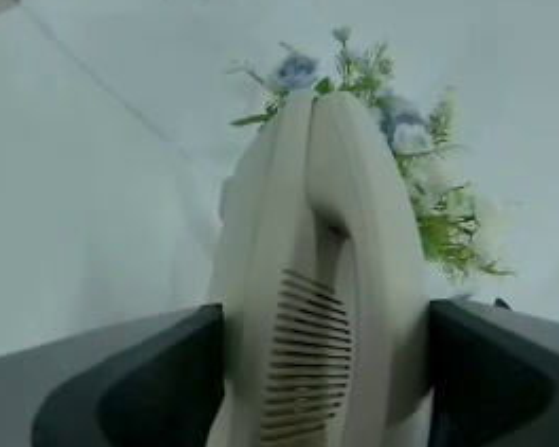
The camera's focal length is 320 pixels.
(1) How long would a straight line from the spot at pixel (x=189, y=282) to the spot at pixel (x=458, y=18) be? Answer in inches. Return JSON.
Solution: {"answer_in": 20.8}
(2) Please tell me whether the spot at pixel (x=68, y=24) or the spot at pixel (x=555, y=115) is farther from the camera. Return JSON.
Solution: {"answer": "spot at pixel (x=555, y=115)"}
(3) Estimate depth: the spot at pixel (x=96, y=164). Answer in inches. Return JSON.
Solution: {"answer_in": 11.7}
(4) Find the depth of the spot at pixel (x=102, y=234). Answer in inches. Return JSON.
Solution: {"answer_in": 10.6}
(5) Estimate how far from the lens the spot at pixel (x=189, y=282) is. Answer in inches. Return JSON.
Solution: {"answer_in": 13.1}
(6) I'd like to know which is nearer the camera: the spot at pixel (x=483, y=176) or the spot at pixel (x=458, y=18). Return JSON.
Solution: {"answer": "spot at pixel (x=458, y=18)"}
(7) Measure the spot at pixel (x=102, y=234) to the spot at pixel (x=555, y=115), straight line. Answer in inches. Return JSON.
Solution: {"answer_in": 37.6}
